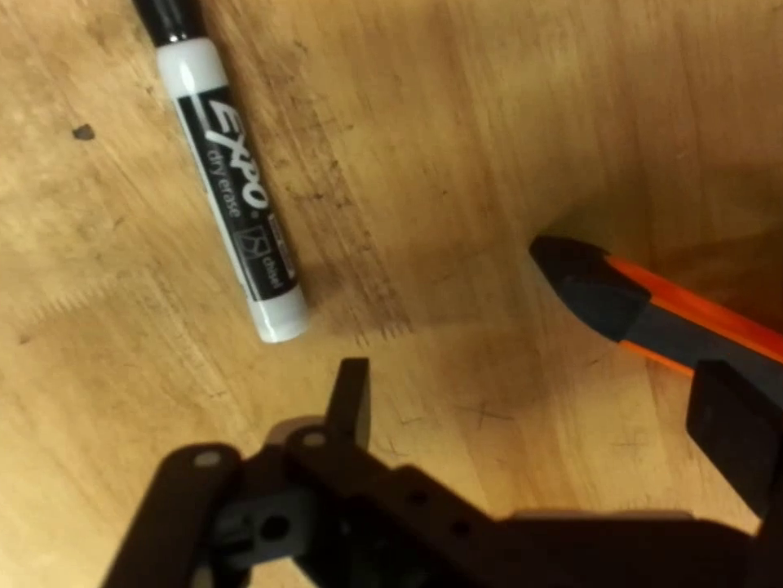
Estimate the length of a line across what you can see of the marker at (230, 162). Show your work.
Actual span ≈ 1.6 cm
Opposite edges: (200, 174), (253, 154)
Span in pixels = √((253 - 200)² + (174 - 154)²) = 57 px
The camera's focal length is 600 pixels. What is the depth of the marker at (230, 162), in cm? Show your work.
Depth = focal length × actual span / span in pixels = 600 × 1.6 / 57 = 16.8 cm
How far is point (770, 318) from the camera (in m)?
0.224
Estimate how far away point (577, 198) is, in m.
0.201
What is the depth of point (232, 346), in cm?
21.6
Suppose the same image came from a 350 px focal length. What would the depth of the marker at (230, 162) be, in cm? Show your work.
Depth = focal length × actual span / span in pixels = 350 × 1.6 / 57 = 9.8 cm
